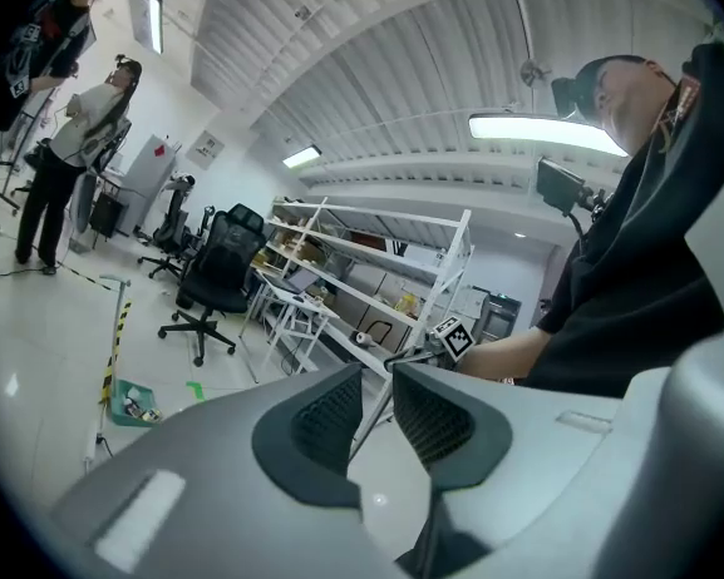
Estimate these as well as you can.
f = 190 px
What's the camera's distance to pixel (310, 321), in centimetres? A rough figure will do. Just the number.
167
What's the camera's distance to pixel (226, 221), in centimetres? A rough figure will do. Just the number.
147
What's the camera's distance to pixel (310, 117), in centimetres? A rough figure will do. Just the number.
221
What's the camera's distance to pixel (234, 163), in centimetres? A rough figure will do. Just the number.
291
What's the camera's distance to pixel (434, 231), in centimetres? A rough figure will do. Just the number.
172
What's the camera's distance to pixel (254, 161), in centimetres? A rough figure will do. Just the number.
319
